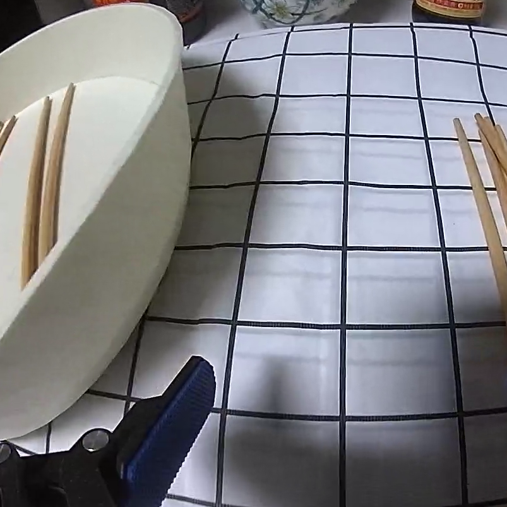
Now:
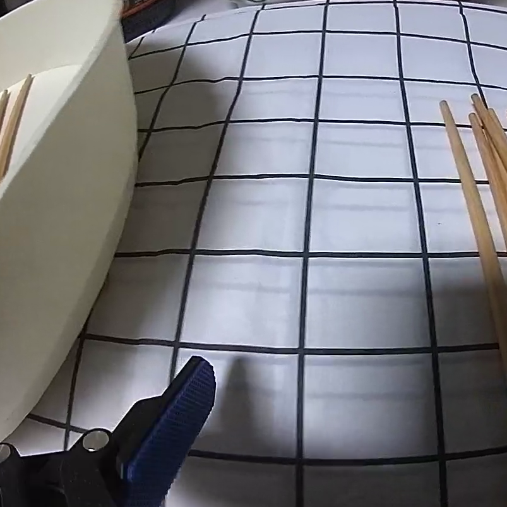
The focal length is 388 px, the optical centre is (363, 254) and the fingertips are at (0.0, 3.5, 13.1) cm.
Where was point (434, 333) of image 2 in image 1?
[452, 312]
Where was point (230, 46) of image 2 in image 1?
[265, 65]
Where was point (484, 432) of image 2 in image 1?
[495, 394]
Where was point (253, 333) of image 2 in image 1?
[301, 311]
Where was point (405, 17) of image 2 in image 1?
[421, 41]
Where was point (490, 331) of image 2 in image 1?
[499, 311]
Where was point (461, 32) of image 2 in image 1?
[471, 55]
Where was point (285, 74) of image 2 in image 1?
[317, 92]
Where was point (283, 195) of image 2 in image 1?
[322, 198]
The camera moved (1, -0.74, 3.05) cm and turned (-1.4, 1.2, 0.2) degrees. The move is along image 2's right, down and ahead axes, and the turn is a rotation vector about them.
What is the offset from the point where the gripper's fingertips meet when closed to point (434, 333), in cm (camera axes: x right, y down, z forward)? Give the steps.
Match in image 1: (452, 312)
Lens distortion: small
Corrected for the turn = (452, 312) rotated by (1.4, -1.2, -0.2) degrees = (443, 302)
Shift in y = 302 - 333 = -31 px
Pixels from centre = 302 - 254 = 48 px
Depth = (focal length · move down - pixels from centre · move ahead) / shift = (388 · (-0.74) - 48 · 3.05) / (-31) = (-287.12 - 146.4) / (-31) = -433.52 / (-31) = 14.0 cm
Right of the camera = (x - centre x) · depth / focal length = (434 - 363) · 14.0 / 388 = 2.6 cm
Down from the camera = (y - centre y) · depth / focal length = (333 - 254) · 14.0 / 388 = 2.9 cm
From the fingertips = (right, down, depth) - fingertips = (2.6, 2.9, 14.0) - (0.0, 3.5, 13.1) = (2.6, -0.6, 0.9) cm
Between the fingers? maybe
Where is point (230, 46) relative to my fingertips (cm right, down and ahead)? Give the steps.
Match in image 1: (265, 65)
Lens distortion: too large to triangulate
Depth ≈ 21.2 cm
Right of the camera ≈ -8.5 cm
Down from the camera ≈ -13.3 cm
From the fingertips = (right, down, depth) - fingertips = (-8.5, -13.3, 21.2) - (0.0, 3.5, 13.1) = (-8.5, -16.8, 8.1) cm
Between the fingers? no
